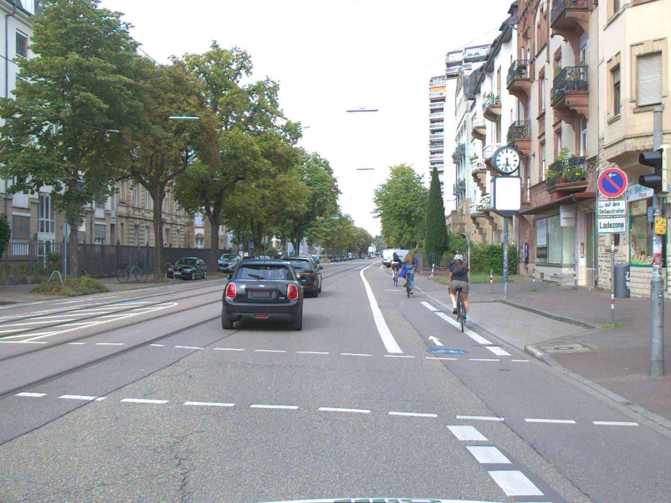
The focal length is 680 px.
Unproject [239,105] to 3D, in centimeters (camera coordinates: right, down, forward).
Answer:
(-694, -1003, 4900)

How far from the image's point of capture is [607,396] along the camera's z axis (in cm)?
770

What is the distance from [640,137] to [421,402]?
52.5 feet

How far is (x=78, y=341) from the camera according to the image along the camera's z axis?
39.6 feet

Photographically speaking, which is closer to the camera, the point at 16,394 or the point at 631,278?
the point at 16,394

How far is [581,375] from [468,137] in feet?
200

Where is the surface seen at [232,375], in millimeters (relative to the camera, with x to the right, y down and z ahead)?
(-1334, 1530, 8776)

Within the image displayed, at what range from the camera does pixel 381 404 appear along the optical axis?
731 cm

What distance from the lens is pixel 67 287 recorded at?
1159 inches

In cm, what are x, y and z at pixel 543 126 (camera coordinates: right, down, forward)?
(1133, -648, 3655)

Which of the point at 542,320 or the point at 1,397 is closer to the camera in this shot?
the point at 1,397

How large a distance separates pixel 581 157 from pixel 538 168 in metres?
9.10

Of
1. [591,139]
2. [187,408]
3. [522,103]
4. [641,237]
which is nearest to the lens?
[187,408]

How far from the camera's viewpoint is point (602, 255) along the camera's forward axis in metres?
27.7

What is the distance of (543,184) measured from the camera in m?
36.4

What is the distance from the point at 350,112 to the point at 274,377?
29.0 meters

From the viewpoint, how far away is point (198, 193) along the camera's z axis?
167 feet

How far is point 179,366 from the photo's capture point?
9.51 meters

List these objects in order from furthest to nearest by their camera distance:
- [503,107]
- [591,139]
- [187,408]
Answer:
1. [503,107]
2. [591,139]
3. [187,408]

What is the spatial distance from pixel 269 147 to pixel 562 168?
27.3 metres

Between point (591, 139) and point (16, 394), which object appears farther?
point (591, 139)

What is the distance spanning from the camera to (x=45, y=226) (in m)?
48.2

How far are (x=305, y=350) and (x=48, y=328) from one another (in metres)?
6.12
